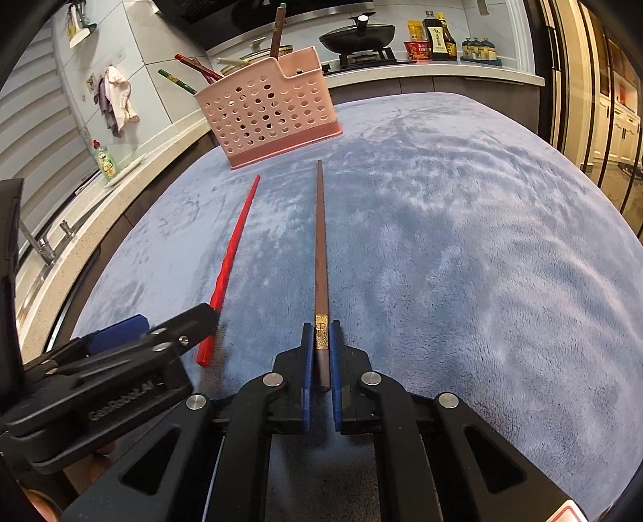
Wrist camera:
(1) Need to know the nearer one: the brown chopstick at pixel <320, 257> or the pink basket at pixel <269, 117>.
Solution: Of the two, the brown chopstick at pixel <320, 257> and the pink basket at pixel <269, 117>, the one nearest the camera is the brown chopstick.
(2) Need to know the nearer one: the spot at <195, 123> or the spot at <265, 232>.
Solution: Of the two, the spot at <195, 123> and the spot at <265, 232>, the one nearest the camera is the spot at <265, 232>.
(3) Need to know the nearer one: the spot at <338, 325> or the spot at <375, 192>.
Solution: Of the two, the spot at <338, 325> and the spot at <375, 192>, the one nearest the camera is the spot at <338, 325>.
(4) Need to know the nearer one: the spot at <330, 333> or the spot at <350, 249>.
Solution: Of the two, the spot at <330, 333> and the spot at <350, 249>, the one nearest the camera is the spot at <330, 333>.
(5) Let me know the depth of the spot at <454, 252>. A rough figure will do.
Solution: From where the picture was taken, the spot at <454, 252> is about 5 inches away.
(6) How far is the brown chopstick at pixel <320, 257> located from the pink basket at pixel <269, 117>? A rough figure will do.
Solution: The direct distance between the brown chopstick at pixel <320, 257> and the pink basket at pixel <269, 117> works out to 10 inches.
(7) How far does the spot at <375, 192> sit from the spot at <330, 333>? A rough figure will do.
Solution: The segment joining the spot at <330, 333> and the spot at <375, 192> has a length of 5 inches.
